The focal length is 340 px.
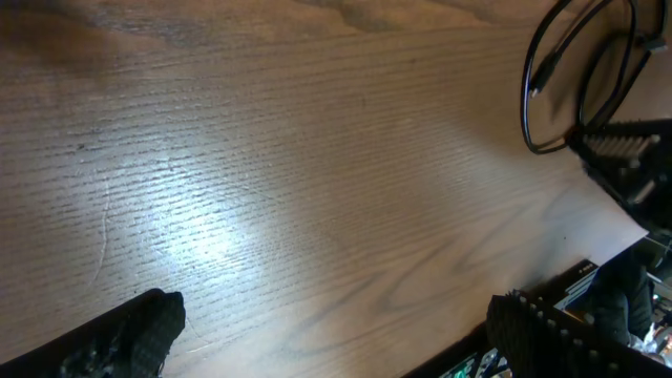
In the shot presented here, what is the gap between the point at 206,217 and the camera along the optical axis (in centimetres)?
17.3

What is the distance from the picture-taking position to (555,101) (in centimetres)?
29.5

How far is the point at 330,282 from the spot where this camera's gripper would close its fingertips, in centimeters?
15.8

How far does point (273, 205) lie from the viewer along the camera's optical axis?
191 mm

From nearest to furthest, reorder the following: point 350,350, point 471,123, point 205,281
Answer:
point 205,281
point 471,123
point 350,350

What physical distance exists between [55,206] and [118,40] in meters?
0.071

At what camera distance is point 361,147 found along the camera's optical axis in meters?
0.205

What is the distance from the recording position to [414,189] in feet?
0.820

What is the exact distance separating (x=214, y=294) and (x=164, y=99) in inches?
4.54

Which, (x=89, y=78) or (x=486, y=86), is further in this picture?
(x=486, y=86)

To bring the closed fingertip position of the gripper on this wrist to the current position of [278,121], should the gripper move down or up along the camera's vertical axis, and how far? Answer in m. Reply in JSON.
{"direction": "up", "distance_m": 0.068}

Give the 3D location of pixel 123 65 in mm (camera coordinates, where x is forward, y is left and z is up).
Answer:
(126, 80, 46)

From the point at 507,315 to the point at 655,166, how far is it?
0.748 ft

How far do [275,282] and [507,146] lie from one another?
0.219 metres

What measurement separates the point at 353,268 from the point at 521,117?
0.184 meters

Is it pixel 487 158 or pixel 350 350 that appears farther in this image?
pixel 350 350

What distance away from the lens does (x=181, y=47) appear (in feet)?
0.436

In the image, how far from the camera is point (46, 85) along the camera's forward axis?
11.8 centimetres

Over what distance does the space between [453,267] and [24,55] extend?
0.335 m

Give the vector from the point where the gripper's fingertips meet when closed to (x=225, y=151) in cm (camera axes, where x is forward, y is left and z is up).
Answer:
(6.7, 5.3, 5.2)

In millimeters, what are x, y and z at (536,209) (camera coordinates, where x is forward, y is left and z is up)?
(377, -220, -22)

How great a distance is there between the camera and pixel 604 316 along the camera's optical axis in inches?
56.56

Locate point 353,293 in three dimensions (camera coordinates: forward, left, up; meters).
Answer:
(0.270, -0.012, -0.082)

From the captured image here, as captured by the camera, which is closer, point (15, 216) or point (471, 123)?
point (15, 216)

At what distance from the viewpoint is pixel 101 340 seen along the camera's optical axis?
6.9 centimetres

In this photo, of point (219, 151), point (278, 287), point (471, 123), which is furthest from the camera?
point (471, 123)

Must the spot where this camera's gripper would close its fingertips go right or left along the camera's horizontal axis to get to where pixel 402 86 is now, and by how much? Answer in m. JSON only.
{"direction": "right", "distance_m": 0.039}
